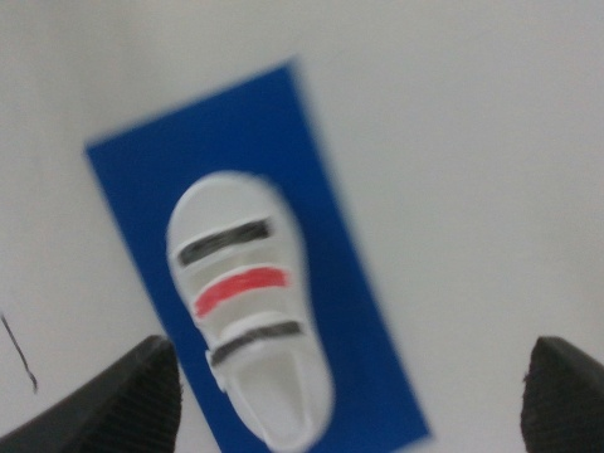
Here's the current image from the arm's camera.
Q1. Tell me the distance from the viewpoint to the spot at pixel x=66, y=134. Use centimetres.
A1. 25.6

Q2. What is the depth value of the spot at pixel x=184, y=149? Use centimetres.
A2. 26.0

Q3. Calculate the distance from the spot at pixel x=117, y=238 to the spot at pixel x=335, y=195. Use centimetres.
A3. 10.2

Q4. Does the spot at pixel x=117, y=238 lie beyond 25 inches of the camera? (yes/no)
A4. no

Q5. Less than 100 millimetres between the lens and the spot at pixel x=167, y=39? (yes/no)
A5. no

